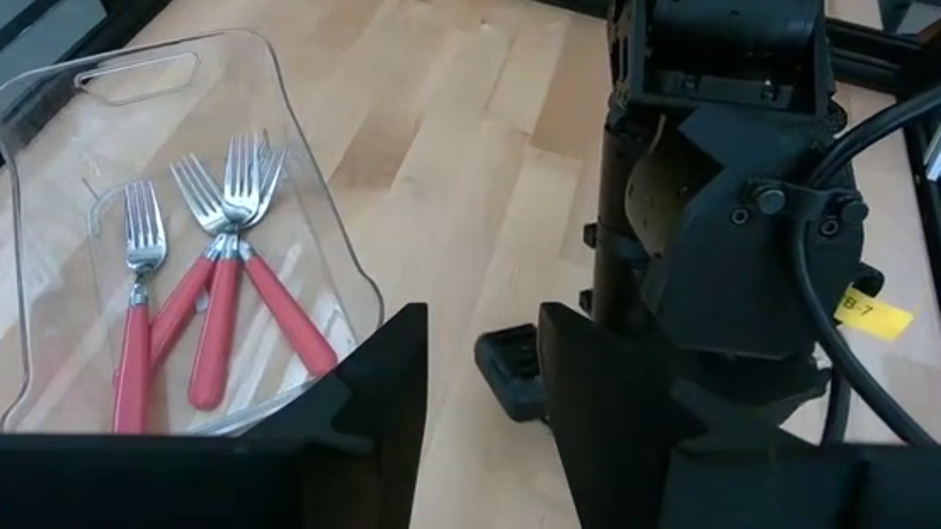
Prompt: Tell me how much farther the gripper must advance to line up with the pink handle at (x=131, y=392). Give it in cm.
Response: 17.3 cm

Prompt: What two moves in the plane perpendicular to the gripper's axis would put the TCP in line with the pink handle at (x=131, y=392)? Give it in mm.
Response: 187 mm left / 146 mm down

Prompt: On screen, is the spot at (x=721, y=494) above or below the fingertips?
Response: below

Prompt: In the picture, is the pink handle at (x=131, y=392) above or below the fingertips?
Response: below

